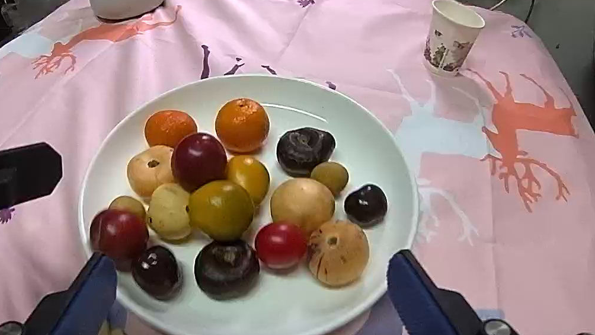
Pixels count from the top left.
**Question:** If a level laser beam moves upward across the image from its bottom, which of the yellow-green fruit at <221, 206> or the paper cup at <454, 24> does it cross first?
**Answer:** The yellow-green fruit.

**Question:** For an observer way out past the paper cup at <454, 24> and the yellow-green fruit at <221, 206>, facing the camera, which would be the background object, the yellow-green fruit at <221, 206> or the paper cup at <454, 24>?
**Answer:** The yellow-green fruit.

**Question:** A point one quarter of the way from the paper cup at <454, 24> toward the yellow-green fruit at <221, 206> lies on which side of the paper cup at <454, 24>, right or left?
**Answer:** Left.

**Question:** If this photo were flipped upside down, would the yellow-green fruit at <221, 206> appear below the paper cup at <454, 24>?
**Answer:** No.

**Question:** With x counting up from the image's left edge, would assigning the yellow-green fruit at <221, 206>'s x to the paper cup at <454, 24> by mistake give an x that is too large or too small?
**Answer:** Too small.

